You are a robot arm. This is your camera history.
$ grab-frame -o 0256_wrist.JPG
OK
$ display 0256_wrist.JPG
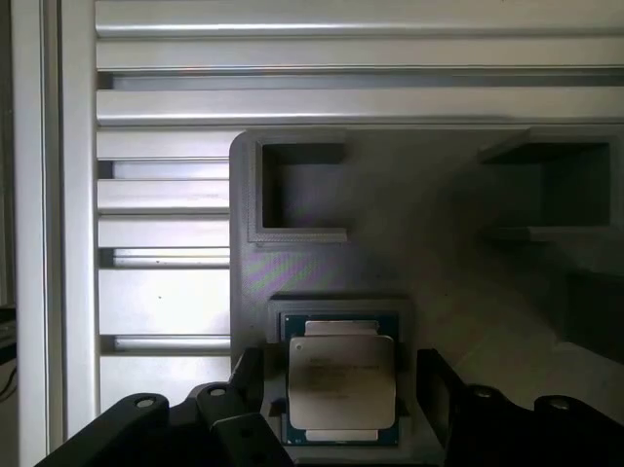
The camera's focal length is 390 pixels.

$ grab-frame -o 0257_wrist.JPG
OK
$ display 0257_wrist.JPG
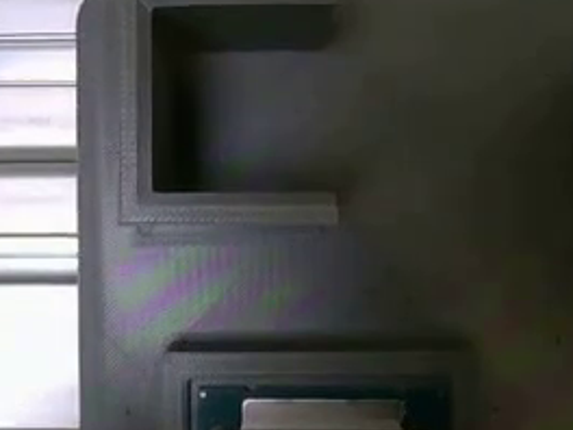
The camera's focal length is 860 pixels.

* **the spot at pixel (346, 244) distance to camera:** 16.5 centimeters
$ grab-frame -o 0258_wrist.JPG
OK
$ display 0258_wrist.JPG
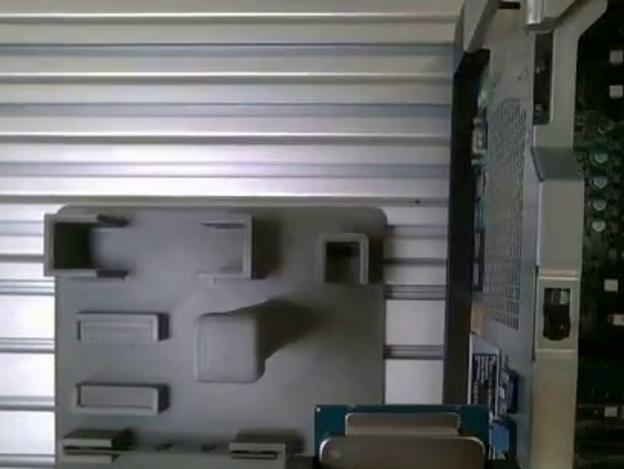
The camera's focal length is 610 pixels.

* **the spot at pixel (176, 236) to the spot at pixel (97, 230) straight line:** 5.4 centimeters
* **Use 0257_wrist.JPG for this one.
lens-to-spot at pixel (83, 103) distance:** 16.3 centimeters
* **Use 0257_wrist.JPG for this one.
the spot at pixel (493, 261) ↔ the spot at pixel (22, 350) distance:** 9.5 centimeters
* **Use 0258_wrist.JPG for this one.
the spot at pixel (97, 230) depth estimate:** 40.8 centimeters
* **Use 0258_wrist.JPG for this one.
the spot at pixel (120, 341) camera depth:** 38.9 centimeters
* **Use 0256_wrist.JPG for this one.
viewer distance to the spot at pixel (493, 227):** 16.1 centimeters
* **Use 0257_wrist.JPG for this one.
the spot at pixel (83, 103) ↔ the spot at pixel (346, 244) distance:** 5.7 centimeters
